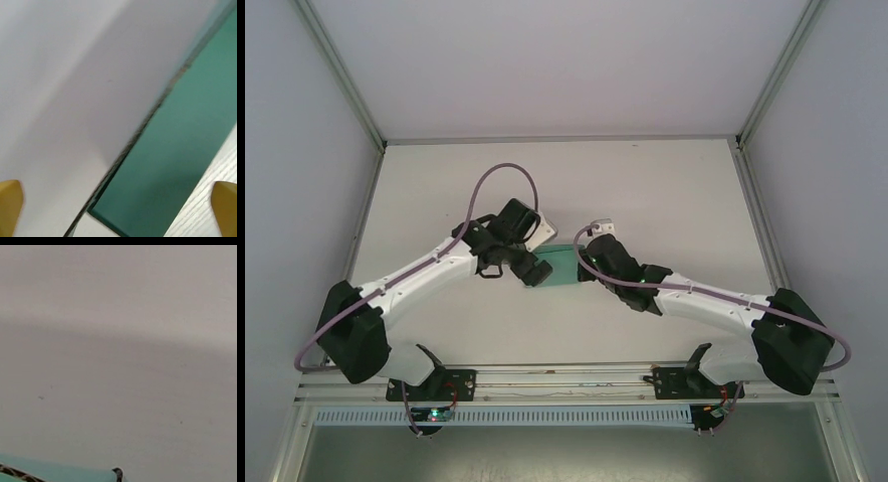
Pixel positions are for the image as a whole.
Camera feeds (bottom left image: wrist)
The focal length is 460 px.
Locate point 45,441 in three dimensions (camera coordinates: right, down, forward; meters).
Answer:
(-0.036, 0.038, 0.227)

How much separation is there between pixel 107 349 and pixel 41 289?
5.9 centimetres

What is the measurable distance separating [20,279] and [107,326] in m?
0.067

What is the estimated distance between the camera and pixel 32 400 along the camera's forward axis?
238mm

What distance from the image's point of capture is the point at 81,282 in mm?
263

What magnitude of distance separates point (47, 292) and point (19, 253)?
38 mm

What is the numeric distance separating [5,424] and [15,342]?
48 millimetres

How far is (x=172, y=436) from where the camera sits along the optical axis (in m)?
0.215

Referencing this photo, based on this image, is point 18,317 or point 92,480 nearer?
point 92,480

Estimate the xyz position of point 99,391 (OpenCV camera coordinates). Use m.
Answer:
(-0.010, 0.014, 0.232)

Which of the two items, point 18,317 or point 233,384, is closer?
point 233,384

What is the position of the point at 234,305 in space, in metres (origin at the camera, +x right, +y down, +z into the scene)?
(0.058, -0.029, 0.236)

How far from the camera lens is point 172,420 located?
218mm

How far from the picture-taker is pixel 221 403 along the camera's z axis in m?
0.216

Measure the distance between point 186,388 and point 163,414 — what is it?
17 millimetres

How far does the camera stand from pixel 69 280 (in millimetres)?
265

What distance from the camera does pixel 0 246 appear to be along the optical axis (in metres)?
0.288

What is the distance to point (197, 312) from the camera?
0.239 m

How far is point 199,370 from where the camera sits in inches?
8.87

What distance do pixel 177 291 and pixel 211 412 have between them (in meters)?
0.069
